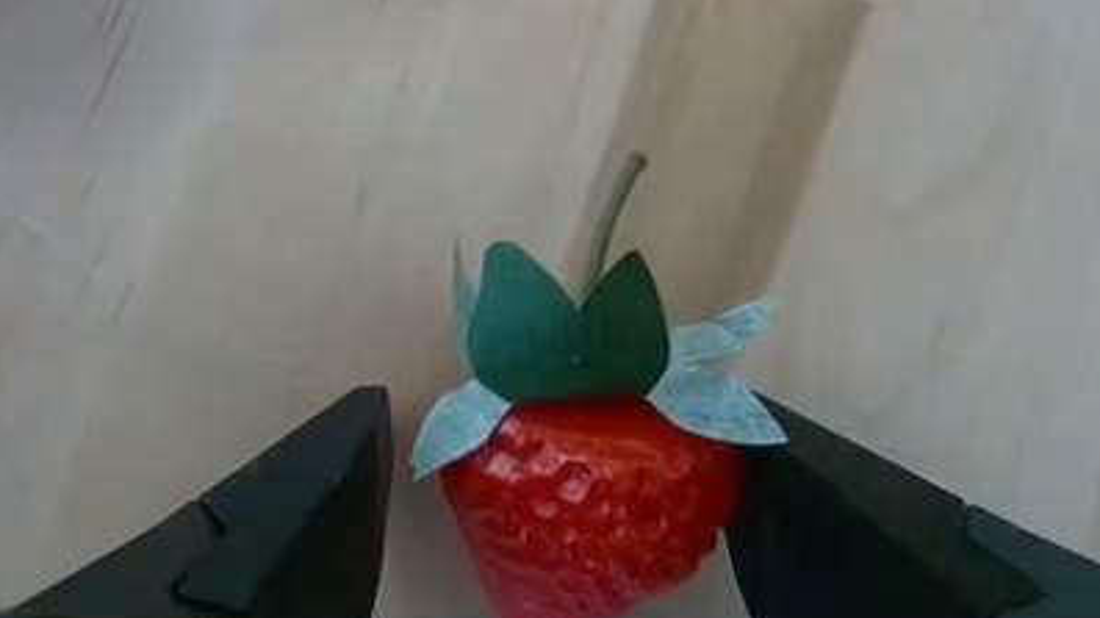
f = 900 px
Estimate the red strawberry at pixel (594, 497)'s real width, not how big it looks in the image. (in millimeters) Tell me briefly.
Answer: The span of the red strawberry at pixel (594, 497) from edge to edge is 27 mm.
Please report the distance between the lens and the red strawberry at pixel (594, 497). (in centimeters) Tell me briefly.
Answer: The camera is separated from the red strawberry at pixel (594, 497) by 9.1 cm.
